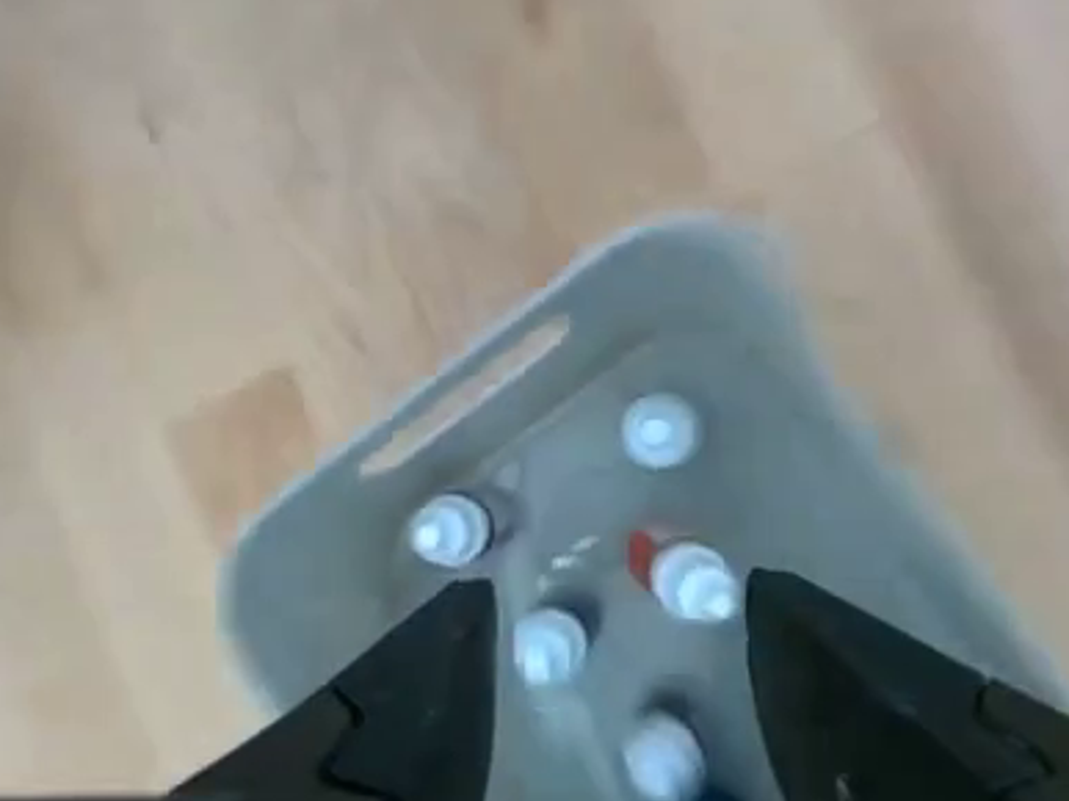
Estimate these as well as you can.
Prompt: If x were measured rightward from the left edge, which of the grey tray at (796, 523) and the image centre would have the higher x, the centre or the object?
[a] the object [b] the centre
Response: [a]

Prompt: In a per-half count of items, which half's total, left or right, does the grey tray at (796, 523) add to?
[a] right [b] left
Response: [a]

